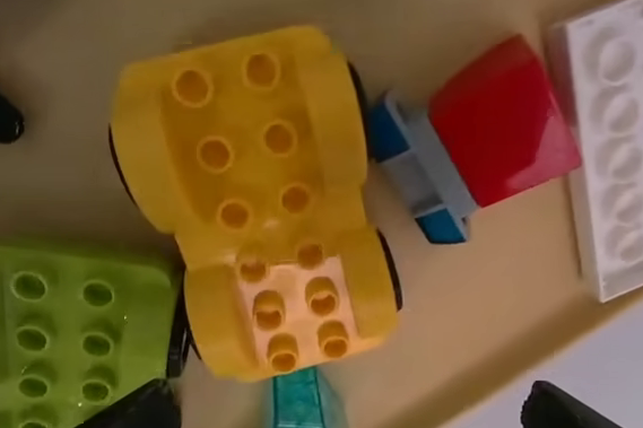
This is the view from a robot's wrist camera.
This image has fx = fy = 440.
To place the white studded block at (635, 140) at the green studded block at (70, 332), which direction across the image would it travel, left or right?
left

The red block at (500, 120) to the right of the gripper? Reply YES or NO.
YES

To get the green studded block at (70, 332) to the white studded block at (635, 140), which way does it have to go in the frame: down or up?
up

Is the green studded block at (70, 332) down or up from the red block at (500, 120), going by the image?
down

